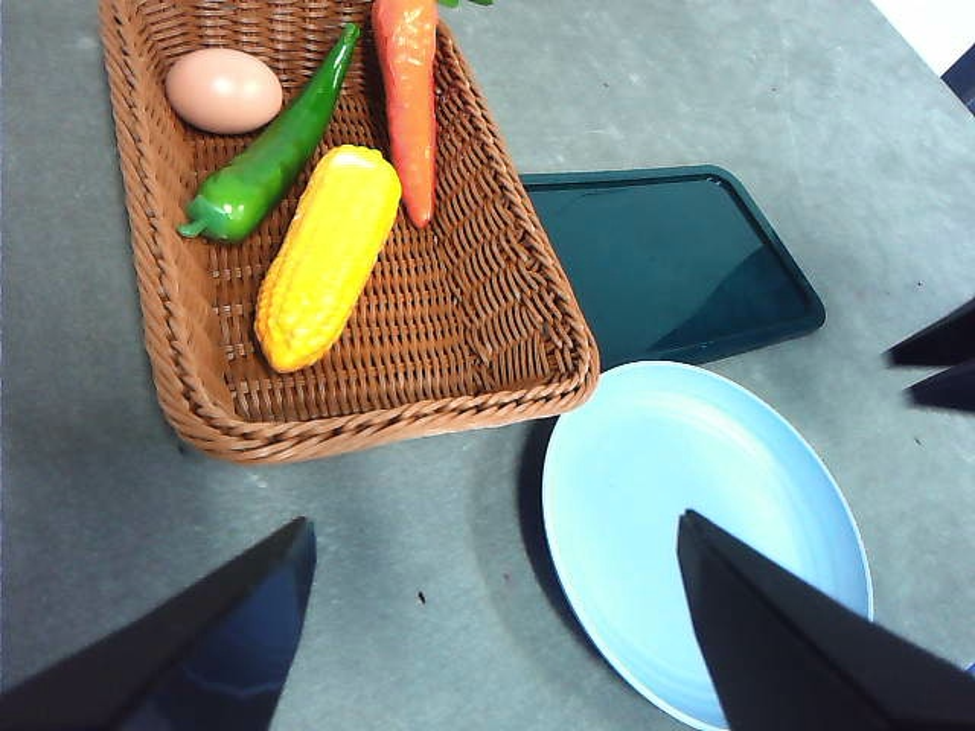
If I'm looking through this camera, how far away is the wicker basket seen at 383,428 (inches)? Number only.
11.0
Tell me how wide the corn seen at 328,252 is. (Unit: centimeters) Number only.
4.2
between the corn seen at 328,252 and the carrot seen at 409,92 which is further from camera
carrot
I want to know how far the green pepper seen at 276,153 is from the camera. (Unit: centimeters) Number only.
36.5
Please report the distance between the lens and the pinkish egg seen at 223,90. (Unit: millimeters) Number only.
368
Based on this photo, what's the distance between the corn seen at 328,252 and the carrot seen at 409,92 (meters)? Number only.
0.136
